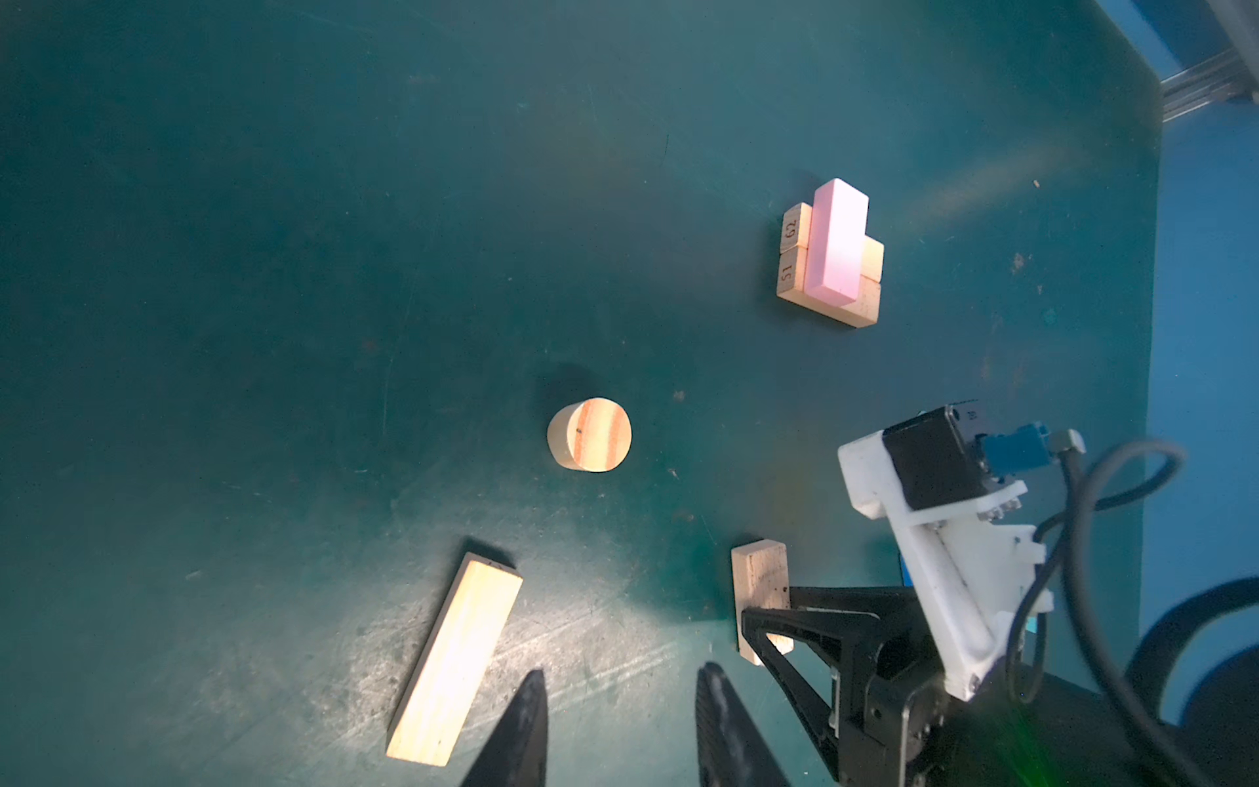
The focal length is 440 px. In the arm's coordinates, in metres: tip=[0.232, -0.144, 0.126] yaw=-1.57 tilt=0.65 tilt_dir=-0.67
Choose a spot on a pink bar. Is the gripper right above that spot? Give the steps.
Pink bar: at (841, 206)
Where the gripper would land: (506, 554)
Gap right in the picture ≈ 0.181 m
Gap up in the picture ≈ 0.173 m
Picture right, in the arm's axes = (cos(yaw), sin(yaw)) = (cos(-1.57), sin(-1.57)) = (0.001, -1.000)
Picture up, in the arm's axes = (-sin(yaw), cos(yaw)) = (1.000, 0.001)
Move = gap right × picture right + gap up × picture up = 0.181 × (0.001, -1.000) + 0.173 × (1.000, 0.001) = (0.173, -0.181) m
Target = tip + move = (0.232, -0.144) + (0.173, -0.181) = (0.405, -0.325) m
Length of the move = √(0.173² + (-0.181)²) = 0.250 m
Lined up (within 0.02 m)? 0.250 ≥ 0.02, so no
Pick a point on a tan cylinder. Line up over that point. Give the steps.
Tan cylinder: at (587, 433)
Where the gripper would land: (506, 554)
Gap right in the picture ≈ 0.027 m
Gap up in the picture ≈ 0.050 m
Picture right, in the arm's axes = (cos(yaw), sin(yaw)) = (cos(-1.57), sin(-1.57)) = (0.001, -1.000)
Picture up, in the arm's axes = (-sin(yaw), cos(yaw)) = (1.000, 0.001)
Move = gap right × picture right + gap up × picture up = 0.027 × (0.001, -1.000) + 0.050 × (1.000, 0.001) = (0.050, -0.027) m
Target = tip + move = (0.232, -0.144) + (0.050, -0.027) = (0.282, -0.171) m
Length of the move = √(0.050² + (-0.027)²) = 0.057 m
Already lined up (within 0.02 m)? 0.057 ≥ 0.02, so no
